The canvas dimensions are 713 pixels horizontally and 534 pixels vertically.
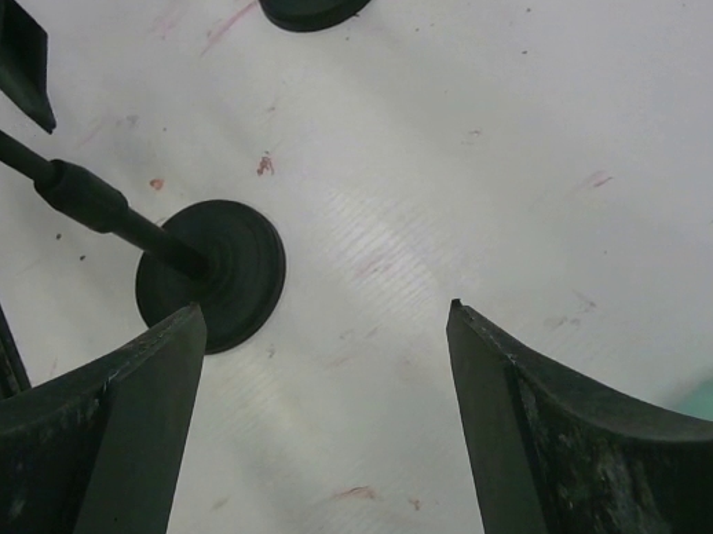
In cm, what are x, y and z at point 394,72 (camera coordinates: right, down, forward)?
(2.8, -14.4, 39.4)

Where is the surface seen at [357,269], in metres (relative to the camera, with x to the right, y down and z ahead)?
(0.000, 0.001, 0.350)

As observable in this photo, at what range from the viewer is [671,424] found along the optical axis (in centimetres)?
6.8

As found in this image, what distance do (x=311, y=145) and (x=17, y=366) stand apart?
0.275m

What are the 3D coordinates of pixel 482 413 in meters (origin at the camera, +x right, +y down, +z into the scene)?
(0.026, 0.031, 0.114)

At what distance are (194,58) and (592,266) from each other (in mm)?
357

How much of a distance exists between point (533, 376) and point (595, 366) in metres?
0.226

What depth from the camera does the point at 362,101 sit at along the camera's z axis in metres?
0.393

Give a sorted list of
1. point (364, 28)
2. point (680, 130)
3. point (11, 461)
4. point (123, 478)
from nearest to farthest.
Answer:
point (11, 461) < point (123, 478) < point (680, 130) < point (364, 28)

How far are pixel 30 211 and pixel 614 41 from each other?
0.468m

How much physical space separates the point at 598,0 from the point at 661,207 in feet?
0.526

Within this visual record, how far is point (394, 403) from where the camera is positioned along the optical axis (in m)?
0.316

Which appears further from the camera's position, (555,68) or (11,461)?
(555,68)

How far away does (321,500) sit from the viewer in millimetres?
309

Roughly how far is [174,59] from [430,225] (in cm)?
28.1

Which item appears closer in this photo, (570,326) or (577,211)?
(570,326)

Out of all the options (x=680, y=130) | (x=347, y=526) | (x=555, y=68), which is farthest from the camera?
(x=555, y=68)

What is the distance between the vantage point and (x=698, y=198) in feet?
1.009

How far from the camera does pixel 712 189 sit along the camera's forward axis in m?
0.308

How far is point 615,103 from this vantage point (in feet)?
1.114

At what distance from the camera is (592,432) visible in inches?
2.58

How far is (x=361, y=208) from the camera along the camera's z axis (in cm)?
36.4

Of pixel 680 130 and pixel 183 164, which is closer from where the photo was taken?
pixel 680 130
